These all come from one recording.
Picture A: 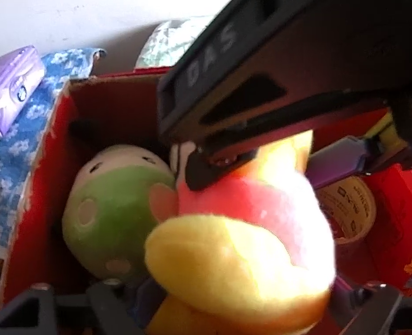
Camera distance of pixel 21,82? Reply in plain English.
Pixel 21,82 sits about 16.2 inches away.
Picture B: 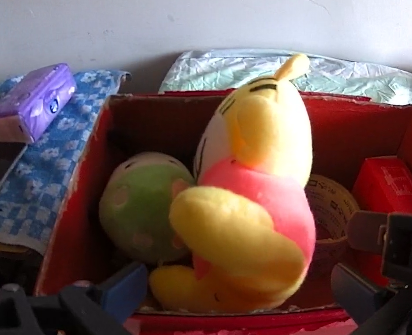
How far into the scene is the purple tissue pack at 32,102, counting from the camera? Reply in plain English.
Looks like 16.7 inches.
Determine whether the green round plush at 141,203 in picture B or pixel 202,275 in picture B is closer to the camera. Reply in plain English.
Pixel 202,275 in picture B, it seems.
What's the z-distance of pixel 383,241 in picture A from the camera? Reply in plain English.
Somewhere near 8.9 inches.
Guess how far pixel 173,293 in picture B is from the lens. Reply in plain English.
About 7.5 inches from the camera.
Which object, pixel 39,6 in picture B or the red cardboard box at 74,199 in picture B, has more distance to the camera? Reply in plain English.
Pixel 39,6 in picture B, it's more distant.
